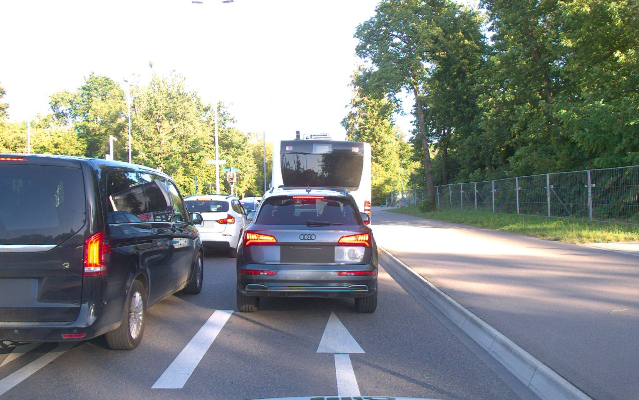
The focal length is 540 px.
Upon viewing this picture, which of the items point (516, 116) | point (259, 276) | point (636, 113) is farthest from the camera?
point (516, 116)

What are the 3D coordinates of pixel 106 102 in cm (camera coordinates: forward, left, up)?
(7928, 3228, 1328)

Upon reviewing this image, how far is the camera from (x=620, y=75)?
788 inches

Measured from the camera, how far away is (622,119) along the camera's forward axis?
18.9 m

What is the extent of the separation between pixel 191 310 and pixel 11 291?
9.89 ft

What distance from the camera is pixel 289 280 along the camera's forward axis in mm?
6349

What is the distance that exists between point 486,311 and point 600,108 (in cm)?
1516

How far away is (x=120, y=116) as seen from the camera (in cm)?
7961

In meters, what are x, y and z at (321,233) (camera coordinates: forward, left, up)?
(6.55, 0.04, -0.42)

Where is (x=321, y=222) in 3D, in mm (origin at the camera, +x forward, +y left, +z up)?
(6595, 43, -306)

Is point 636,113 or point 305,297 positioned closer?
point 305,297

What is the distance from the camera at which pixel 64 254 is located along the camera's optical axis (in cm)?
443

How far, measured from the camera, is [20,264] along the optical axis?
442 centimetres

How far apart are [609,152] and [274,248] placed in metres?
19.3

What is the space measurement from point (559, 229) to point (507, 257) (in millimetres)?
6316

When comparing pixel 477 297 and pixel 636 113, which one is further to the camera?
pixel 636 113

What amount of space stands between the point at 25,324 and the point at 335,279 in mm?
3281

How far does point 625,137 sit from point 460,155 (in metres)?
23.5

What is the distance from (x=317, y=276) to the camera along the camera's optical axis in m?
6.46

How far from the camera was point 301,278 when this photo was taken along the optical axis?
21.1ft

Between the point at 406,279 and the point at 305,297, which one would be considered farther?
the point at 406,279

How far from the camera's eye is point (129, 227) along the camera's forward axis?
5.01 meters

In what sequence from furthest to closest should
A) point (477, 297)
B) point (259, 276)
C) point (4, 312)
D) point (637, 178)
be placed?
point (637, 178), point (477, 297), point (259, 276), point (4, 312)
